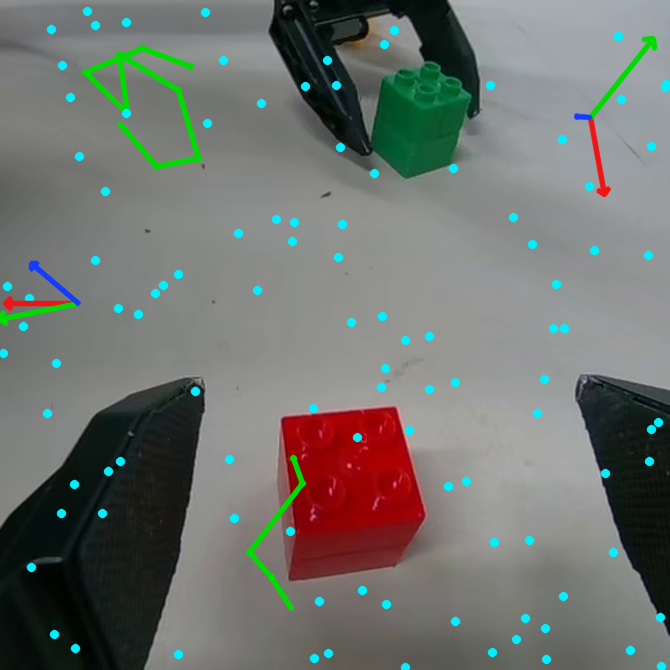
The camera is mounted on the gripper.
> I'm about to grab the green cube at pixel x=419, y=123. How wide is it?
Around 0.043 m.
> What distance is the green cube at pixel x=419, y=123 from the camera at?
Around 0.255 m.
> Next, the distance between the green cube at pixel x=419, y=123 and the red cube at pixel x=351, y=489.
Around 0.188 m.
